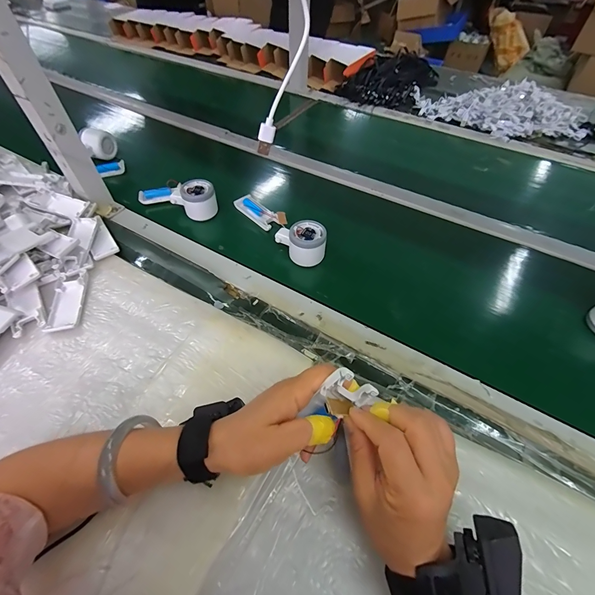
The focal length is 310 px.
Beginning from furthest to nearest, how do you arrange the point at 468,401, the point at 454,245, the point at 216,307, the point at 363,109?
the point at 363,109
the point at 454,245
the point at 216,307
the point at 468,401

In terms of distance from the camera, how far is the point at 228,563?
0.933ft

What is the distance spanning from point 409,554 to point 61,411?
381mm

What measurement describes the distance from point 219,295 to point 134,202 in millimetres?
311

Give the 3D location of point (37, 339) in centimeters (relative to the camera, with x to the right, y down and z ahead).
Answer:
(-34.2, 5.5, 41.4)

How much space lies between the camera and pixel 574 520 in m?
0.301

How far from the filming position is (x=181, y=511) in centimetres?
30.3

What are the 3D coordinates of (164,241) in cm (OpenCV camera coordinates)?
(-22.7, -9.5, 53.7)

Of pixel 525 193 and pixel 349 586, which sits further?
pixel 525 193

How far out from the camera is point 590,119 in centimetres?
82.0

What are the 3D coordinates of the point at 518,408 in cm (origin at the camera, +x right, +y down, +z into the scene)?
(26.2, 13.2, 37.4)

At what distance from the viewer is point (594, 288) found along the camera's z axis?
0.499 meters

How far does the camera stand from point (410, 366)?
403 mm

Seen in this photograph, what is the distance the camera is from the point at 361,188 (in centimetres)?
63.4

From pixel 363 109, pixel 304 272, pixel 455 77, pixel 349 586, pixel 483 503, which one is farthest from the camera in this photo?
pixel 455 77

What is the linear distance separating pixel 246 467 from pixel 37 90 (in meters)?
0.563

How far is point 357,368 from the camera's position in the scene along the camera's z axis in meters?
0.404

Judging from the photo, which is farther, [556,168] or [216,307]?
[556,168]

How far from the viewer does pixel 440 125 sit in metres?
0.804

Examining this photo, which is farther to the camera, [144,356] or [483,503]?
[144,356]

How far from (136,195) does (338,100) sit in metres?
0.633

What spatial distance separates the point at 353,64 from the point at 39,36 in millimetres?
1523

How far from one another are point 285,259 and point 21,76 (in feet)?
1.409
